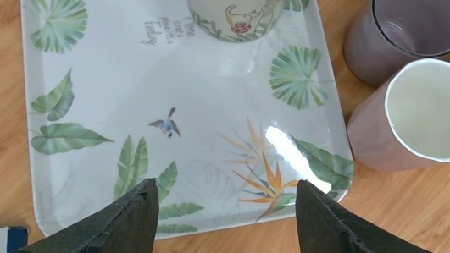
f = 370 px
Would the gripper's fingertips pass the tray at pixel (163, 103) on a forward move of 84 millimeters?
(A) No
(B) Yes
A
Moving the tray at pixel (163, 103) toward the mug at pixel (419, 123): is that a move to the left or to the right in this view?
(A) left
(B) right
B
If the camera-carrying gripper advances 260 millimeters, do the fingertips stop short of the point even with the mug at pixel (419, 123)?
(A) Yes
(B) No
B
